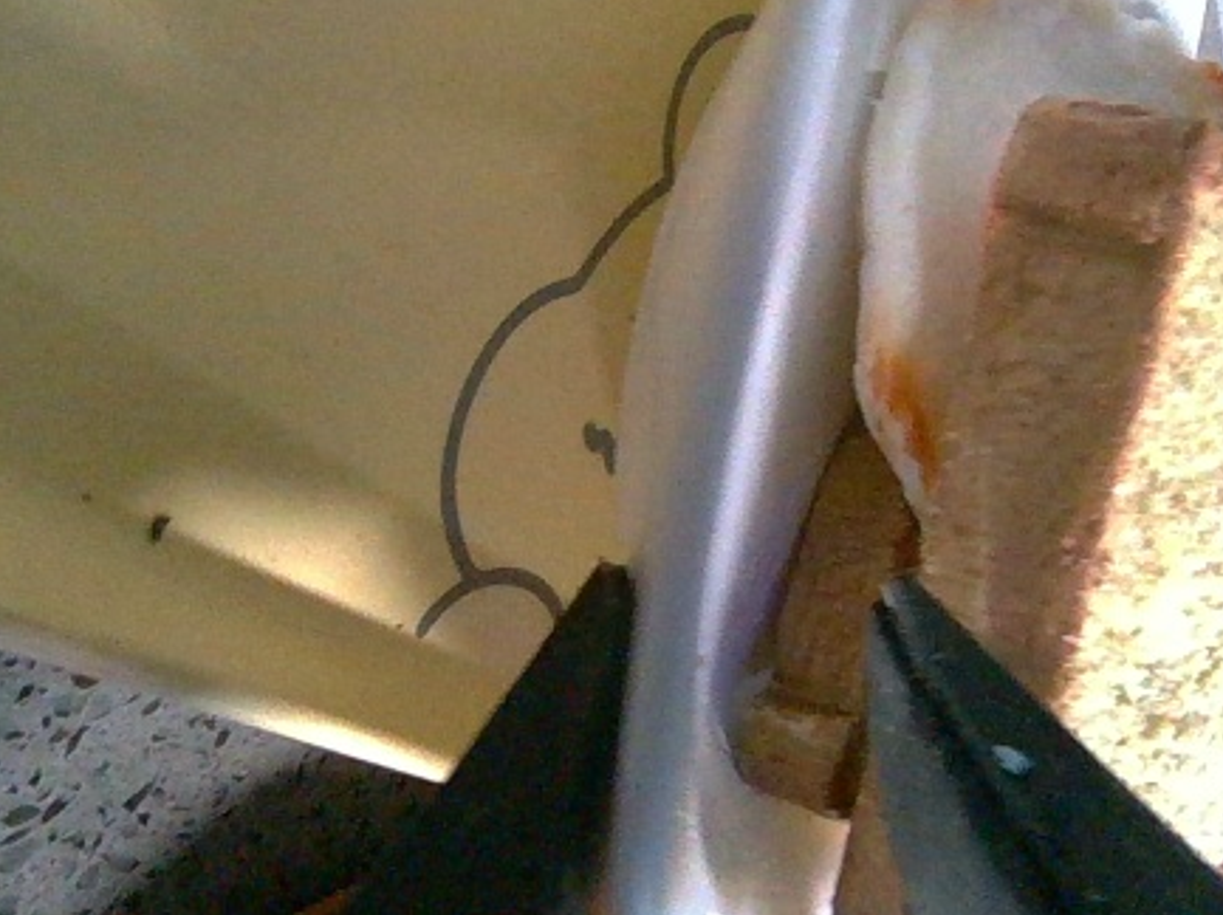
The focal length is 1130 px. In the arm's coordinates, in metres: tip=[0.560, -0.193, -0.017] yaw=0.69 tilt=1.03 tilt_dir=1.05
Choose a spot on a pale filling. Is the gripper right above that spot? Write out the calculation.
Pale filling: at (992, 156)
Going straight down, the gripper lands at: (457, 526)
Gap right in the image ≈ 0.029 m
Gap up in the image ≈ 0.040 m
Image right, in the arm's axes = (cos(yaw), sin(yaw)) = (cos(0.69), sin(0.69)) = (0.771, 0.637)
Image up, in the arm's axes = (-sin(yaw), cos(yaw)) = (-0.637, 0.771)
Move = gap right · image right + gap up · image up = 0.029 · (0.771, 0.637) + 0.040 · (-0.637, 0.771) = (-0.003, 0.049) m
Target = tip + move = (0.560, -0.193) + (-0.003, 0.049) = (0.557, -0.144) m
Length of the move = √((-0.003)² + 0.049²) = 0.049 m
Lined up (within 0.02 m)? 0.049 ≥ 0.02, so no
